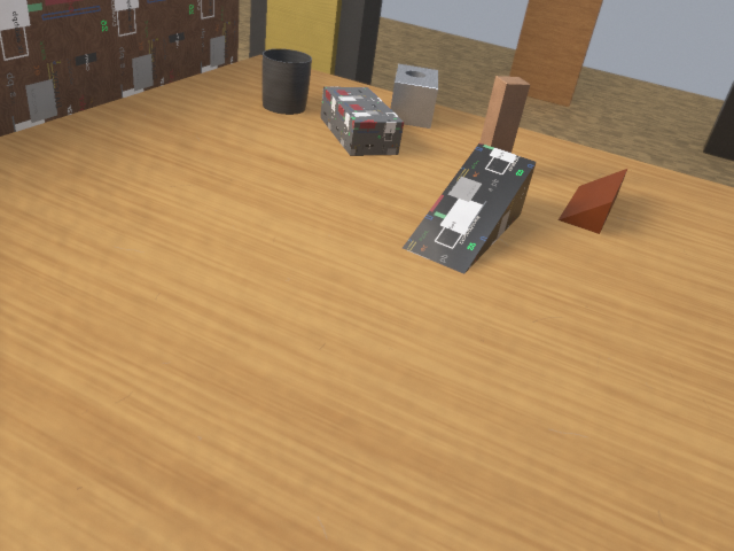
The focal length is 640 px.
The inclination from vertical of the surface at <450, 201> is 68°.
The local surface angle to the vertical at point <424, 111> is 0°.
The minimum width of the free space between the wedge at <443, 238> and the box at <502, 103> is 6.4 centimetres.
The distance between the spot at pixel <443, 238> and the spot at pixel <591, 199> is 20.7 centimetres.
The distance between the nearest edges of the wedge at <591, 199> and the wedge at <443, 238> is 4.1 centimetres.
